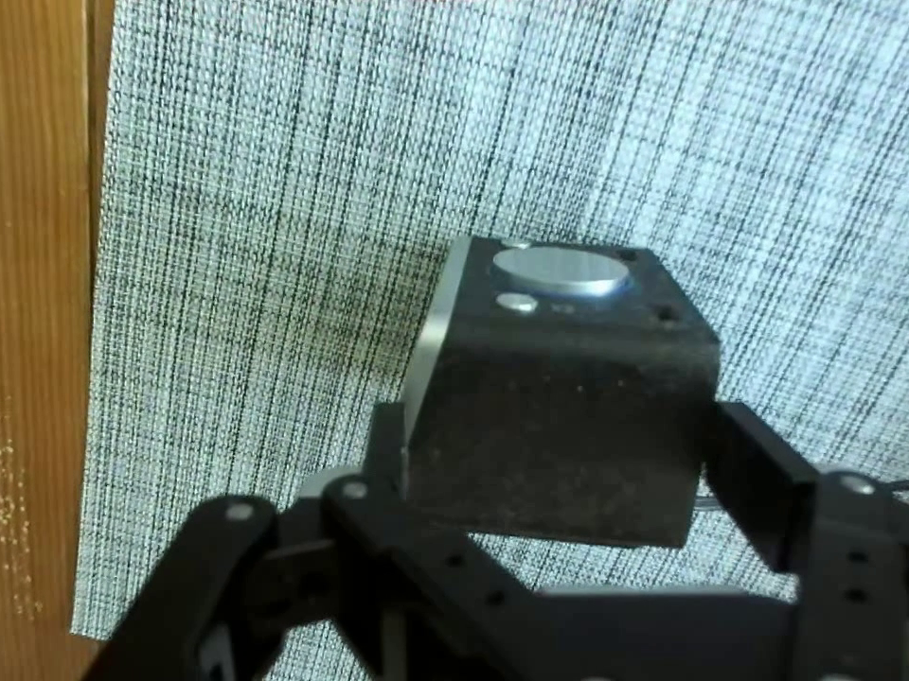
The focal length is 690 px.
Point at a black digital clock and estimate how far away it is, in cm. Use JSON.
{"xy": [564, 407], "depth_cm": 15.4}
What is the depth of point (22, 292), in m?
0.28
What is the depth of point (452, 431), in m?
0.16
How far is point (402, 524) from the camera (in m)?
0.11
